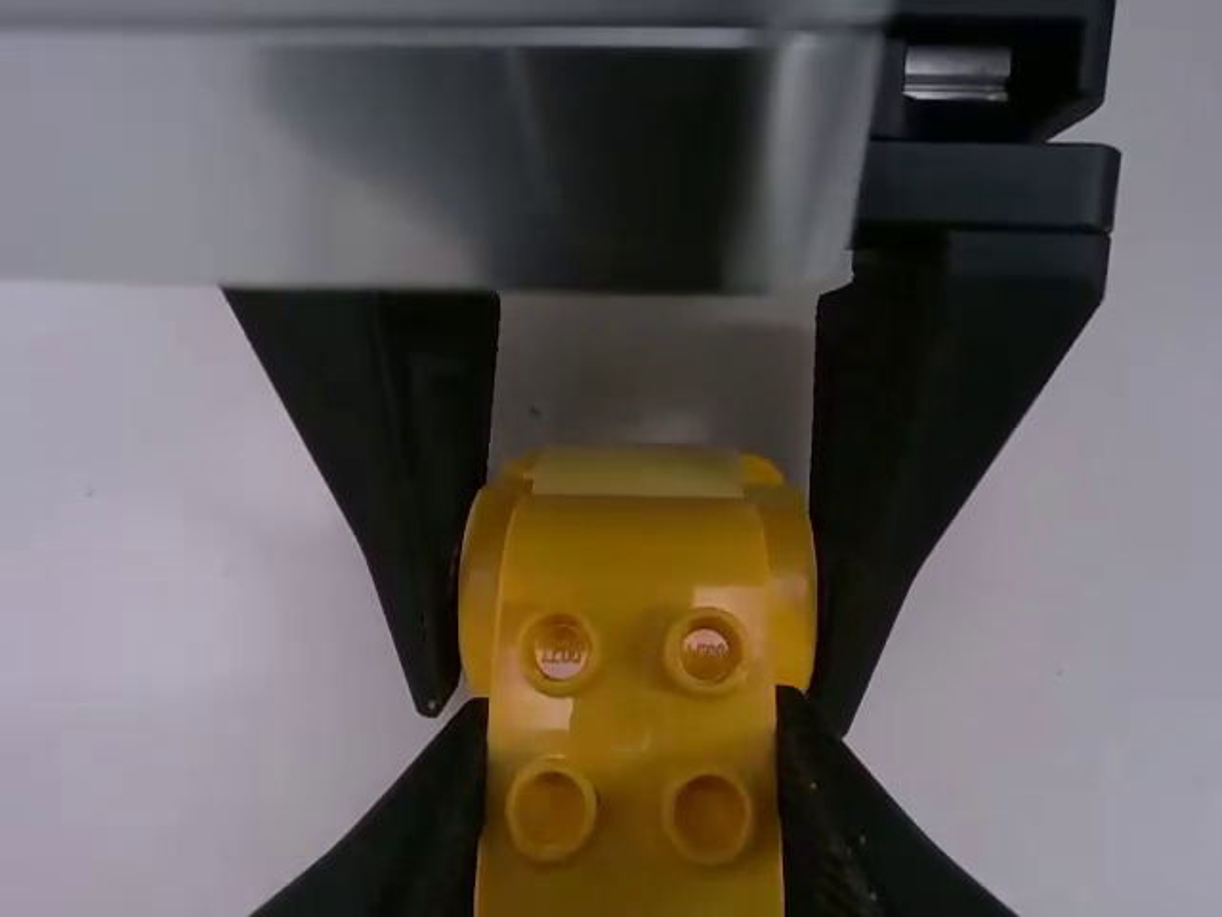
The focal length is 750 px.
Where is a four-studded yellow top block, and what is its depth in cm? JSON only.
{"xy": [638, 581], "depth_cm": 8.7}
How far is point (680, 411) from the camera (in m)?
0.156
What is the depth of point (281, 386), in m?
0.094
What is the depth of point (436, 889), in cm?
6.2
